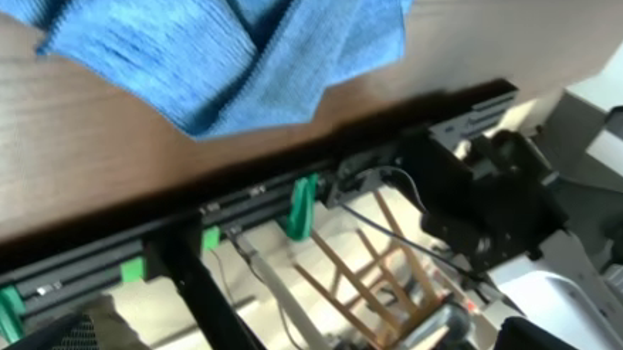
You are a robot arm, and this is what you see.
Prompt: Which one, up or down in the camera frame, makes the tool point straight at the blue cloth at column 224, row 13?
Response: up

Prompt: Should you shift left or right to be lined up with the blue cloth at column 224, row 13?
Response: left

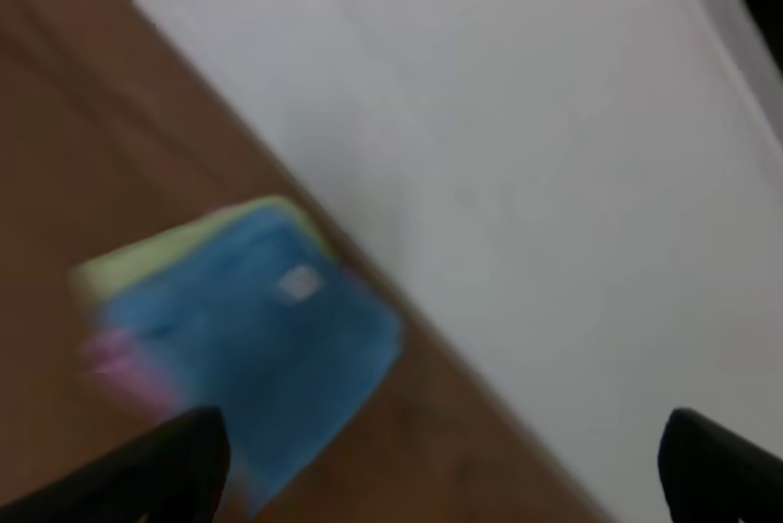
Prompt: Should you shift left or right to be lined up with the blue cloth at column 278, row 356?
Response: left

